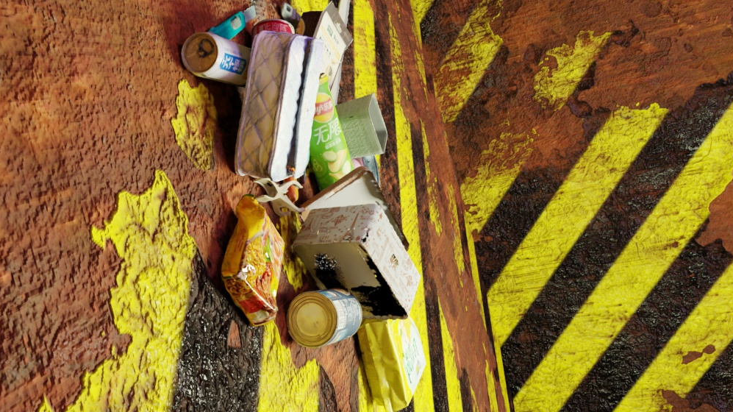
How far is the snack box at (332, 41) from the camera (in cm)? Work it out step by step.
Edges: (301, 15), (332, 89)
True span across the line of sight ≈ 14.4 cm
Span in the image = √((332 - 301)² + (89 - 15)²) = 80 px
Focal length ≈ 670 px
Distance = focal length · true span / span in the image = 670 · 14.4 / 80 = 120.6 cm
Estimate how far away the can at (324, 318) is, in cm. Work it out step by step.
Edges: (286, 318), (362, 318)
True span across the line of sight ≈ 10.5 cm
Span in the image = 362 - 286 = 76 px
Distance = focal length · true span / span in the image = 670 · 10.5 / 76 = 92.6 cm
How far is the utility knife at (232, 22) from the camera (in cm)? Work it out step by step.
Edges: (211, 33), (255, 7)
True span across the line of sight ≈ 7.1 cm
Span in the image = √((255 - 211)² + (33 - 7)²) = 51 px
Distance = focal length · true span / span in the image = 670 · 7.1 / 51 = 93.3 cm
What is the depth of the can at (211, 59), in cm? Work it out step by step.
Edges: (181, 48), (248, 63)
True span across the line of sight ≈ 8.6 cm
Span in the image = √((248 - 181)² + (63 - 48)²) = 69 px
Distance = focal length · true span / span in the image = 670 · 8.6 / 69 = 83.5 cm
